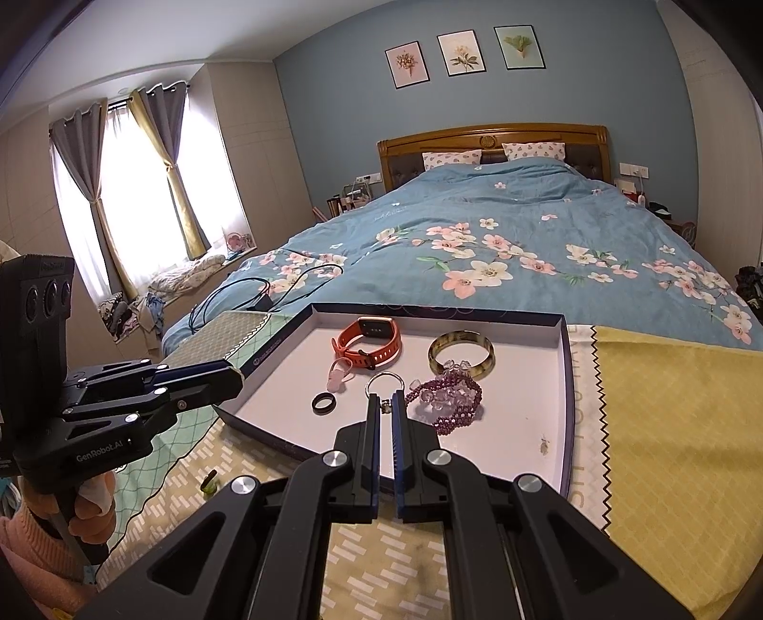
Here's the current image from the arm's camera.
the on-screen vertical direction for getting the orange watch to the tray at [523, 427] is down
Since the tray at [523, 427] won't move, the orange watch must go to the right in the image to meet it.
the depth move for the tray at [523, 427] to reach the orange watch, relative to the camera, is farther
